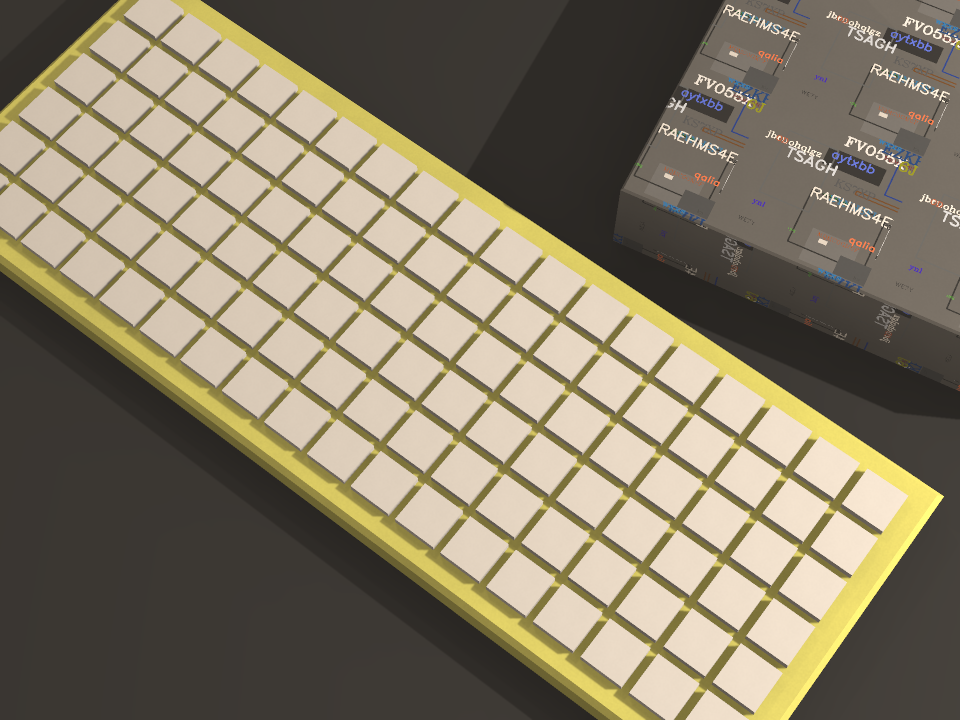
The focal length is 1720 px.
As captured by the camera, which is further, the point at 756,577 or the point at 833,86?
the point at 833,86

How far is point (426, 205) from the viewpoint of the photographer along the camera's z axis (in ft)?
2.030

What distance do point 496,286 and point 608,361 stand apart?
0.048 meters

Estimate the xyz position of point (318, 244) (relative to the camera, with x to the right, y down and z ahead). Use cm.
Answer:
(-5.7, -4.1, 61.2)

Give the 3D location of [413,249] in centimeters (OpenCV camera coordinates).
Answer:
(-2.4, -4.0, 61.5)

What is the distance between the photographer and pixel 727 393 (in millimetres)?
588

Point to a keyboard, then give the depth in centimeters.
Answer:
(444,374), 59.4 centimeters

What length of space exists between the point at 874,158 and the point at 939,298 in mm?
58

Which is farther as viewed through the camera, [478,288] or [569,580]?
[478,288]

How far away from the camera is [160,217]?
24.29 inches

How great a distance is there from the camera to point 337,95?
2.107ft

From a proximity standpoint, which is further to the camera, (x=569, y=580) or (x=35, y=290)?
(x=35, y=290)

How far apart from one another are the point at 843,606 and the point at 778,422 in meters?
0.066

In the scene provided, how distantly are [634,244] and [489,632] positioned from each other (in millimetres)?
156

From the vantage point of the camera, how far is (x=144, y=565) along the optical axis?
22.77 inches

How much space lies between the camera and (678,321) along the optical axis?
0.603m

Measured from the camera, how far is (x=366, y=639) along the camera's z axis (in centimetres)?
56.8

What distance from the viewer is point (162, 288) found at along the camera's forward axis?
1.993ft
